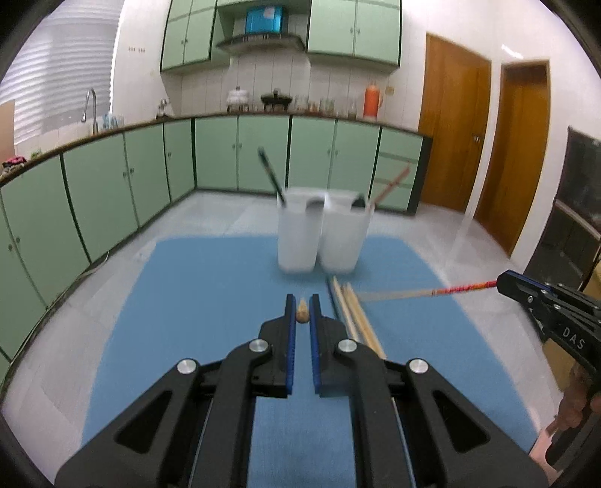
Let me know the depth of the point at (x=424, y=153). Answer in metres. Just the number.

1.66

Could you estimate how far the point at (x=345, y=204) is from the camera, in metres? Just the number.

0.39

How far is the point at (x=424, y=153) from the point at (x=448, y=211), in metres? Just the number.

1.06

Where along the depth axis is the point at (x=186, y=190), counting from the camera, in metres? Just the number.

1.97

